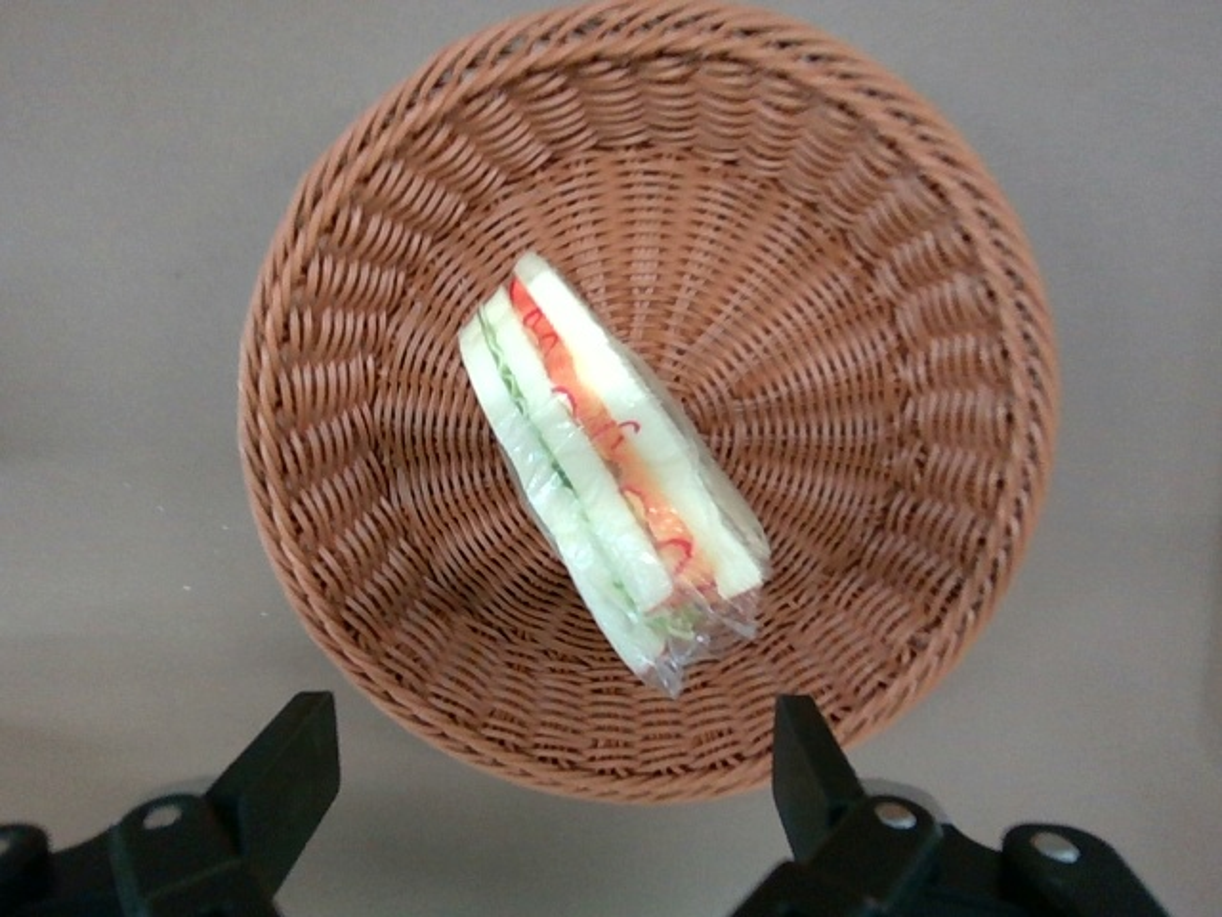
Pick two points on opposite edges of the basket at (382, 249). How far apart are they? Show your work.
True span ≈ 28.8 cm
Edge pixels: (239, 401), (1056, 401)
Span in pixels = 1056 - 239 = 817 px
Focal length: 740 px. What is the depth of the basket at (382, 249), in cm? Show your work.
Depth = focal length * true span / span in pixels = 740 * 28.8 / 817 = 26.1 cm
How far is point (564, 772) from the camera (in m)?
0.300
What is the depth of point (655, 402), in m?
0.231
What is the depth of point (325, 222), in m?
0.248
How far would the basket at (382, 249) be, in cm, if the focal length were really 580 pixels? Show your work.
Depth = focal length * true span / span in pixels = 580 * 28.8 / 817 = 20.4 cm
